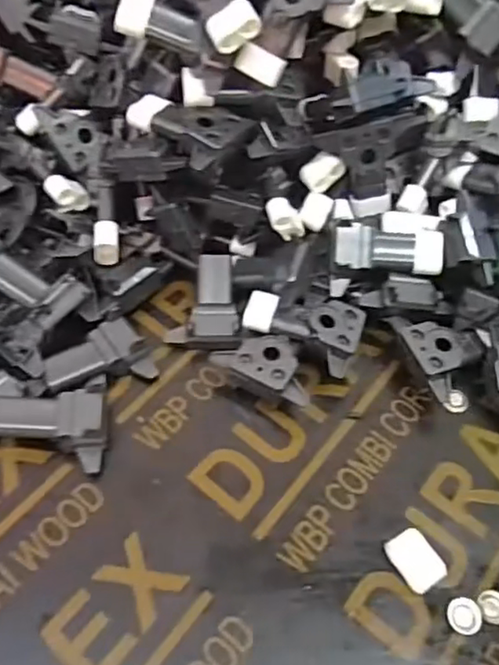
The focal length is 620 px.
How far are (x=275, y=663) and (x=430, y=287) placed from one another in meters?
0.21

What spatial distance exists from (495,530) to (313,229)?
19.6 cm

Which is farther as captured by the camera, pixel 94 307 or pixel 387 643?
pixel 94 307

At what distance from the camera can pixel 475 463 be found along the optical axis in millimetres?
329

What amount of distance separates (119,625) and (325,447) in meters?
0.13

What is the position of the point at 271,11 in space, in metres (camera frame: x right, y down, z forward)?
(0.012, -0.166, 0.313)

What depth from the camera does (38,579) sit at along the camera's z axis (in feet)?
0.96

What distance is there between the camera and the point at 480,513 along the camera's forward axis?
0.31 metres

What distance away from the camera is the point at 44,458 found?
12.95 inches

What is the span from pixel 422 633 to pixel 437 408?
0.391 ft

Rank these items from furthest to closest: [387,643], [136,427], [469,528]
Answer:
[136,427]
[469,528]
[387,643]

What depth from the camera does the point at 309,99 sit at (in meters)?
0.37

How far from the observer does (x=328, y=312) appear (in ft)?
1.15

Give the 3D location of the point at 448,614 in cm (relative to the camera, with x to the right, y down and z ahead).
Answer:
(9.1, 12.9, 28.5)

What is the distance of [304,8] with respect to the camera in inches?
12.23

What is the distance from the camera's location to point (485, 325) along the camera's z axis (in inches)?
13.83

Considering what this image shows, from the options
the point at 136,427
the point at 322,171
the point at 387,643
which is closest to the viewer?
the point at 387,643

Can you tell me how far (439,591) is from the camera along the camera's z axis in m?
0.29

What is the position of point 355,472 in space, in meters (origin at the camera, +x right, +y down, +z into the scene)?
(0.056, 0.074, 0.326)

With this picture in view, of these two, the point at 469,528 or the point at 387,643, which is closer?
the point at 387,643

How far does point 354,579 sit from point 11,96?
1.269ft

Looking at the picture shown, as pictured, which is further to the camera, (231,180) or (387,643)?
(231,180)
